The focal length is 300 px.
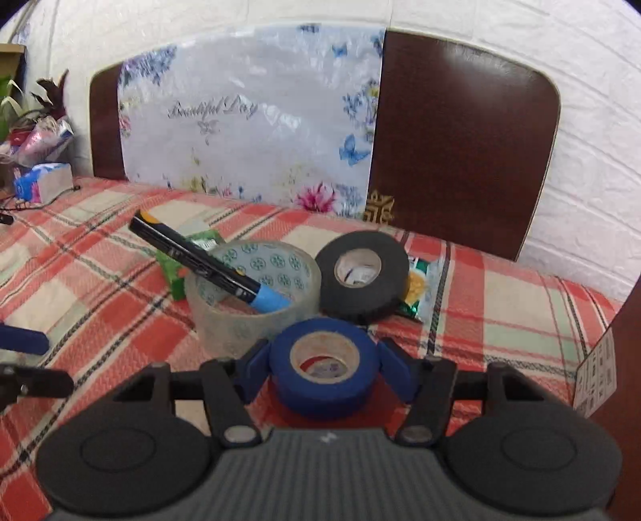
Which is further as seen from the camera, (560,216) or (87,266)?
(560,216)

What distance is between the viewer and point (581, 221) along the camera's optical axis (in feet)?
0.882

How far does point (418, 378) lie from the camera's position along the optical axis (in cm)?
9.7

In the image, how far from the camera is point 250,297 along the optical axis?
0.177 m

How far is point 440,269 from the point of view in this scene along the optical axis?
0.848 ft

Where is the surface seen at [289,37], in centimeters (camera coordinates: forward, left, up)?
(26.1, 4.4, 27.7)

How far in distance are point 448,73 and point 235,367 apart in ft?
1.043

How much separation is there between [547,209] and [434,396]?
339 millimetres

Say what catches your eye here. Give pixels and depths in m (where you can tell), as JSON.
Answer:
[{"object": "blue tape roll", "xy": [323, 370], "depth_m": 0.145}, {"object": "patterned clear tape roll", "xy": [230, 328]}, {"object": "brown box", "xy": [625, 360]}, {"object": "dark headboard", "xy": [460, 140], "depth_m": 0.267}, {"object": "black tape roll", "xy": [360, 276], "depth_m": 0.208}, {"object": "small snack packet", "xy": [421, 292], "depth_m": 0.212}]

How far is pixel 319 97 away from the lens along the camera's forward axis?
29.1 cm

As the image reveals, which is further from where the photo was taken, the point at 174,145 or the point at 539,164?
the point at 174,145

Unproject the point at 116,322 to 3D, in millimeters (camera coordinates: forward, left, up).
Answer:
(174, 153, -33)

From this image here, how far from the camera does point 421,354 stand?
184 mm

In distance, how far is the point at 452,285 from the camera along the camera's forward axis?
24.1cm

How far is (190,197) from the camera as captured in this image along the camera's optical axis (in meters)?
0.365

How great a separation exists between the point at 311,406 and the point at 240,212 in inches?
10.25

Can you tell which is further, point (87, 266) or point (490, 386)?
point (87, 266)

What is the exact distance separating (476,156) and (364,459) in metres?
0.313
